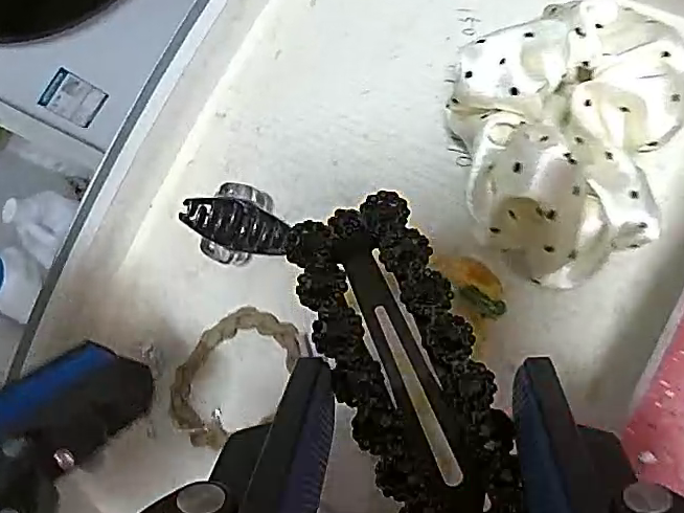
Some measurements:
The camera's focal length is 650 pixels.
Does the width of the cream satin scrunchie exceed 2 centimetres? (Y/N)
Y

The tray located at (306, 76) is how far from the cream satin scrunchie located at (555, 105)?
Roughly 11.2 centimetres in a straight line.

